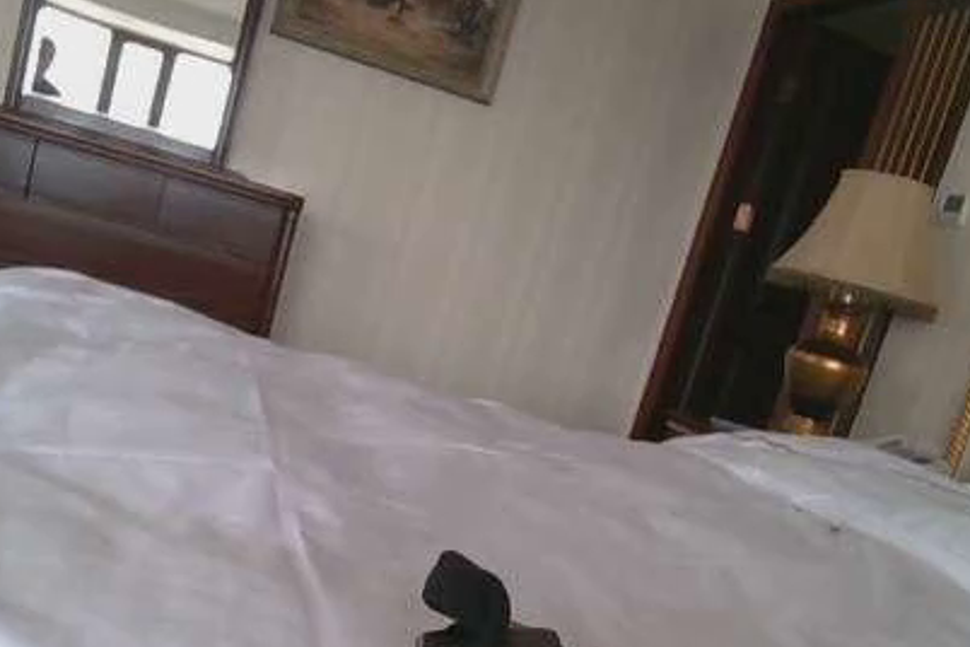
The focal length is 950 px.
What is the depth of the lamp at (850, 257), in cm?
249.6
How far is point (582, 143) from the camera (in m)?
3.552
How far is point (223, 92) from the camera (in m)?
3.148
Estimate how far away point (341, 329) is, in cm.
348.1
